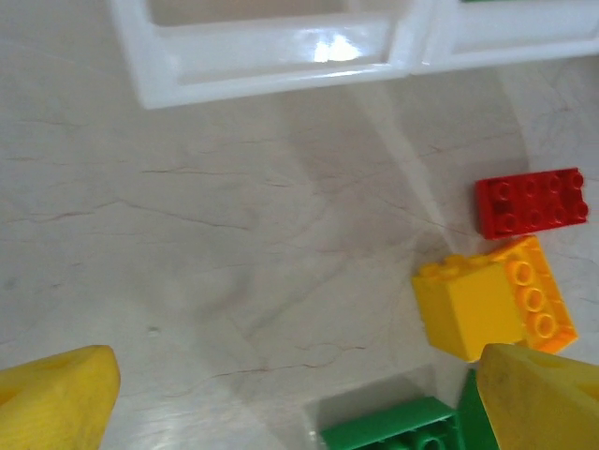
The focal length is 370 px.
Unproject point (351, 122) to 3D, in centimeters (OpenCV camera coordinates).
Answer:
(3.0, -5.4, 19.2)

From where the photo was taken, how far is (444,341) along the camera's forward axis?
0.18 m

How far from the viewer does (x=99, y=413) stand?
0.09m

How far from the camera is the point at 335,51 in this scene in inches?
5.91

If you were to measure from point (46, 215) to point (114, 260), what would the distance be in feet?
0.11

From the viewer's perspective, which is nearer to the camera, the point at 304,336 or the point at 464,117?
the point at 304,336

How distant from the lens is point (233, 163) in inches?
6.95

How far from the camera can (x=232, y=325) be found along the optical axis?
17.2 centimetres

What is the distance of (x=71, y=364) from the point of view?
78 mm

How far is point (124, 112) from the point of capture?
0.17 m

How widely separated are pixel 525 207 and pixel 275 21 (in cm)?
15.4

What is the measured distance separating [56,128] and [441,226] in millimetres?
194

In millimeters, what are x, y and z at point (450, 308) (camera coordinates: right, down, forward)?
(71, 38, 166)

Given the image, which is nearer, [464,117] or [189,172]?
[189,172]

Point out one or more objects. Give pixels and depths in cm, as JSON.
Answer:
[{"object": "green lego", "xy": [393, 427], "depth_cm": 16.9}, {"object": "yellow lego", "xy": [468, 310], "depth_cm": 16.6}]

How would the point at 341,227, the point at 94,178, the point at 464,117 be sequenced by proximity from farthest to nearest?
the point at 464,117 → the point at 341,227 → the point at 94,178

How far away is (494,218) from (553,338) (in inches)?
3.06

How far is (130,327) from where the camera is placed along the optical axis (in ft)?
0.53
